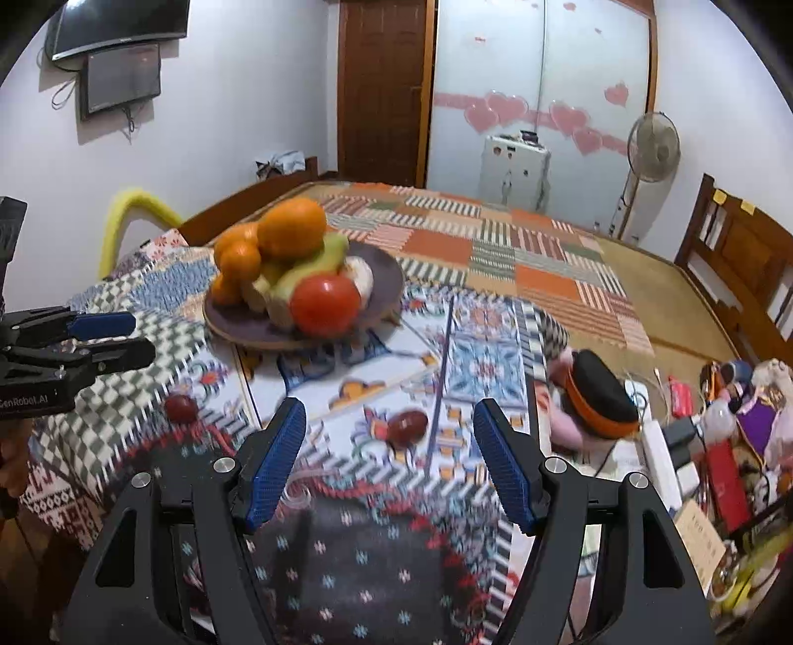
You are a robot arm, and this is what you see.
If the dark red fruit at <180, 408> is towed to the left on screen, is it being pulled toward the red tomato at <326, 301>?
A. no
B. yes
A.
Would a gripper nudging the dark plate at <246, 328> straight to the image's vertical midline push it right or left?
A. right
B. left
A.
Suppose the dark red fruit at <180, 408> stays put and the red tomato at <326, 301> gets nudged toward it. Seen from the camera, does the red tomato at <326, 301> slide right or left?
A. right
B. left
B.
If the goal is to get the dark plate at <246, 328> nearer the photo's vertical midline, should I tap its right or left side?
A. right
B. left
B.
